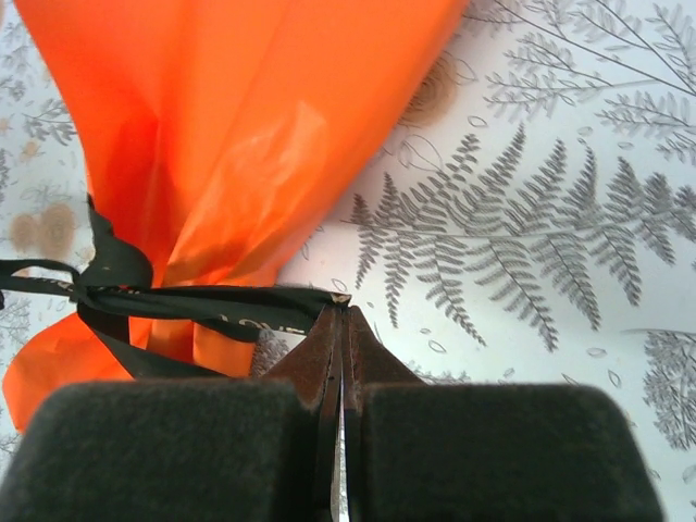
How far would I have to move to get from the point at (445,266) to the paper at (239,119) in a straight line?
Just about 11.6 cm.
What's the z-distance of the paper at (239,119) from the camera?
It's roughly 18.5 cm from the lens.
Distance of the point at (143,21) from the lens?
Roughly 23.5 cm from the viewpoint.
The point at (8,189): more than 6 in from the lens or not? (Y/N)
Y.
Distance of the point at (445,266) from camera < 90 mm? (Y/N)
N.
